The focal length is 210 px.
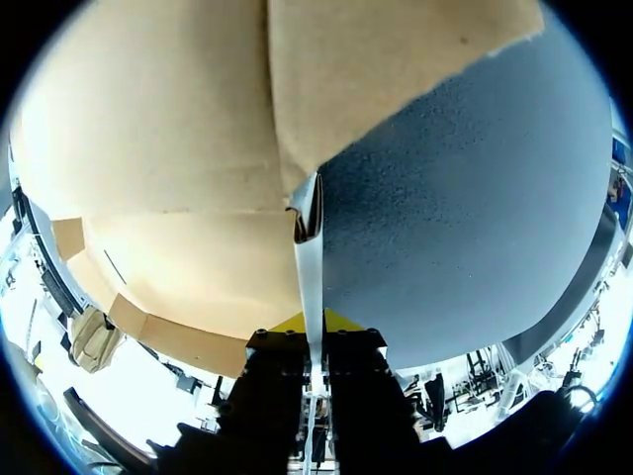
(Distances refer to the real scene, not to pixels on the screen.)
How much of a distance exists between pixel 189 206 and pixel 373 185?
88 mm

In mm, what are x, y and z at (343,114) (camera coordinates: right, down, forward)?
(9, -45, 67)

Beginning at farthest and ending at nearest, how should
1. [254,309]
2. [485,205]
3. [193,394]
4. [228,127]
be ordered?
[193,394], [254,309], [485,205], [228,127]

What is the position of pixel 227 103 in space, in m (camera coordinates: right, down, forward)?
(-0.035, -0.051, 0.062)

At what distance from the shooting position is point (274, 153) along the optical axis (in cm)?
7.5

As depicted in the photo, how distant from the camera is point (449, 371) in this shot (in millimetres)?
2183

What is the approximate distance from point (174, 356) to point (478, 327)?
0.300 m

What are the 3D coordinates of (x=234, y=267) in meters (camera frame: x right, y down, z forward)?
(-0.046, 0.016, 0.107)

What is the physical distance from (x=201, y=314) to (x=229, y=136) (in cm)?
13.4

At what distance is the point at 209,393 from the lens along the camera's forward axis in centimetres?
315.7

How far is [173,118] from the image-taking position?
0.063m

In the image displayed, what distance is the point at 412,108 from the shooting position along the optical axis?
0.068m

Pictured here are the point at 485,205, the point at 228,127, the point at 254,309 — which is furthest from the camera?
the point at 254,309

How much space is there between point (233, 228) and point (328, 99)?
2.76 inches

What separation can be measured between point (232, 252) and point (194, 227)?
25 millimetres

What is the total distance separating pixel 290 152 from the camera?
75 mm

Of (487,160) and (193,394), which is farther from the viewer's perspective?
(193,394)

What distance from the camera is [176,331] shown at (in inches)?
5.80

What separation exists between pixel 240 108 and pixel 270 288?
92 mm

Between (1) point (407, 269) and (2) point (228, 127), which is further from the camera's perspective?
(1) point (407, 269)

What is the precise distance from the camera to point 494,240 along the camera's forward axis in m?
0.101

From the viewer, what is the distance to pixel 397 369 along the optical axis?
211mm

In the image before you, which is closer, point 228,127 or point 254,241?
point 228,127
